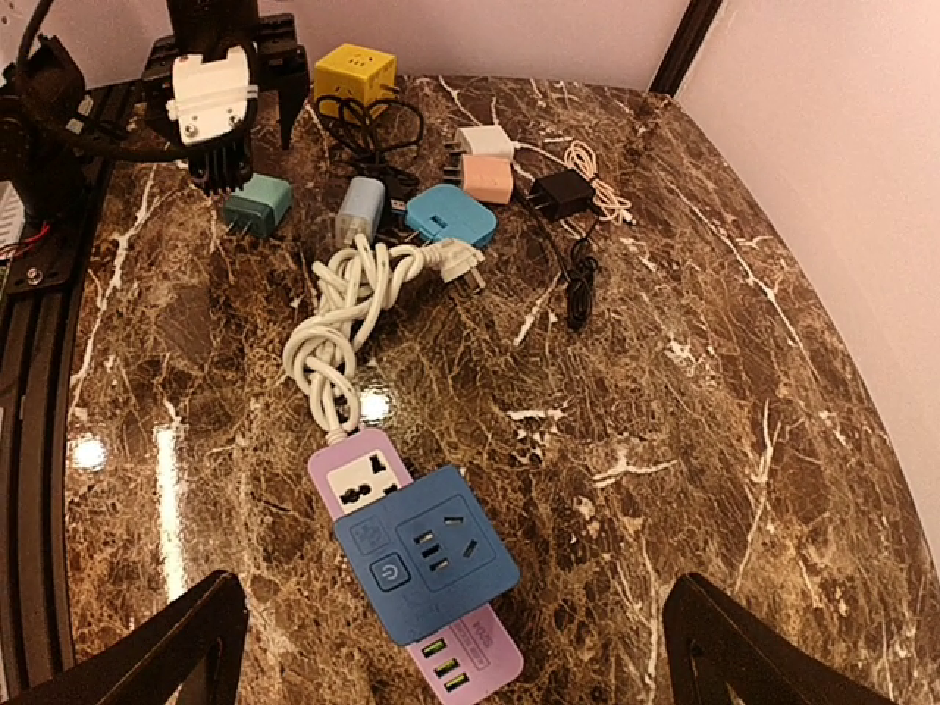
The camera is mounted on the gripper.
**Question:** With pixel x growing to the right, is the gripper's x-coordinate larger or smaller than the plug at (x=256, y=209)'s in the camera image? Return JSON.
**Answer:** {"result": "larger"}

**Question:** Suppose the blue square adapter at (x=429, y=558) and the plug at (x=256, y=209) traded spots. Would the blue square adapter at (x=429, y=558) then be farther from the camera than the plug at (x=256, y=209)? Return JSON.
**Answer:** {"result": "yes"}

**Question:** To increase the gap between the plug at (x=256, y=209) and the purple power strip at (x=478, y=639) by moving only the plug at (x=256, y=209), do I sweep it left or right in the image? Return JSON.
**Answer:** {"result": "left"}

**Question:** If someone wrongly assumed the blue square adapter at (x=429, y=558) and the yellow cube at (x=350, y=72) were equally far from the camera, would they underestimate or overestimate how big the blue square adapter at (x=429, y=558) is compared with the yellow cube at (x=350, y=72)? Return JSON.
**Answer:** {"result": "overestimate"}

